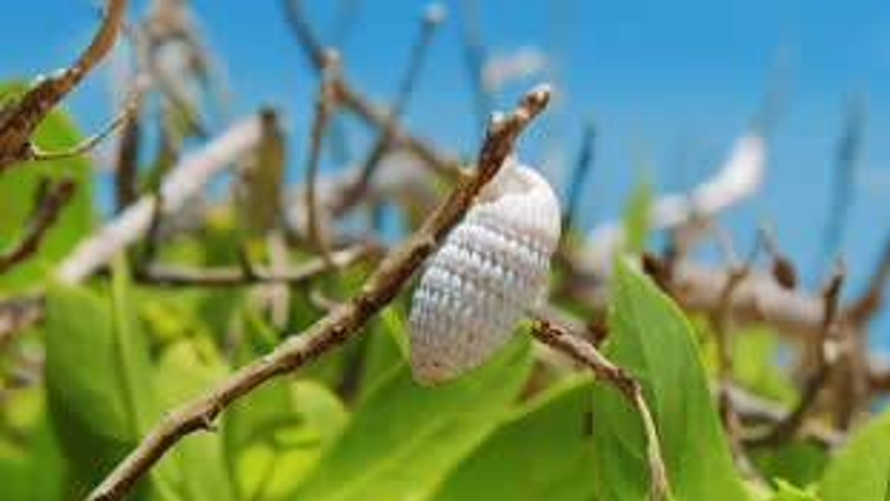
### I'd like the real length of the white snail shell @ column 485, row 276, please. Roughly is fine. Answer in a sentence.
In the real world, the longest dimension of the white snail shell @ column 485, row 276 is about 30 mm.

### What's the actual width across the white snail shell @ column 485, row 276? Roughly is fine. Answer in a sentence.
Width-wise, the white snail shell @ column 485, row 276 comes in at 14 mm.

